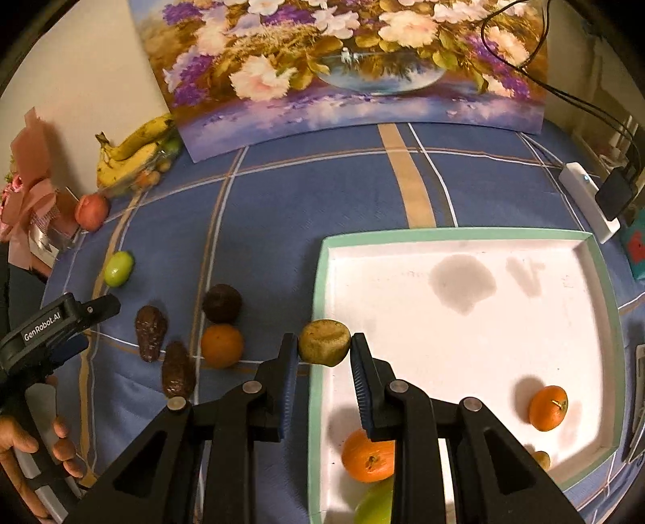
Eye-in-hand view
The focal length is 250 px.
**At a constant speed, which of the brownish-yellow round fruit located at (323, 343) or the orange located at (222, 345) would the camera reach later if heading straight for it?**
the orange

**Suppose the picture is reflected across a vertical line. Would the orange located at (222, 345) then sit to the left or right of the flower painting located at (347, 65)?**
right

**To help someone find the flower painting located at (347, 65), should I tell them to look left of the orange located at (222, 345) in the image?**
no

